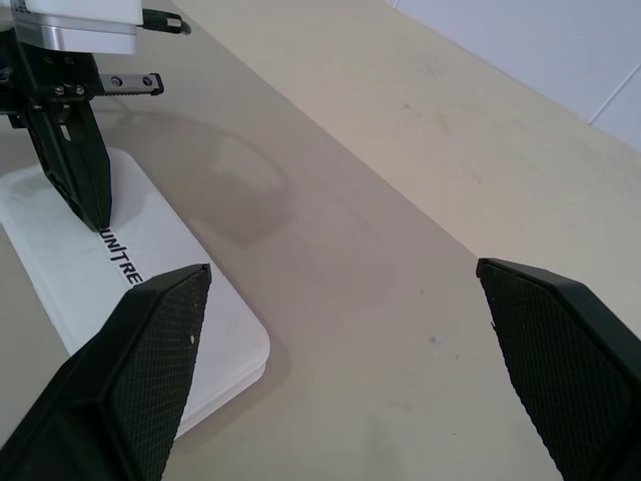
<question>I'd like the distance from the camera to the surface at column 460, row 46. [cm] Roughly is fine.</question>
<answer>65</answer>
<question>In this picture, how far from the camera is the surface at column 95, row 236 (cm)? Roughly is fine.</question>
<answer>26</answer>
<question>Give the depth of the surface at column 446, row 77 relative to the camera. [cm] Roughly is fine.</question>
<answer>56</answer>
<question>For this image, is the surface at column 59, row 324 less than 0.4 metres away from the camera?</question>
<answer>Yep</answer>
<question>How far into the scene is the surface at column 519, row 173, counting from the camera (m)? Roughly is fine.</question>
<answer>0.45</answer>
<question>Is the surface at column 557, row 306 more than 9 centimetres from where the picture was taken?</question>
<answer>Nope</answer>
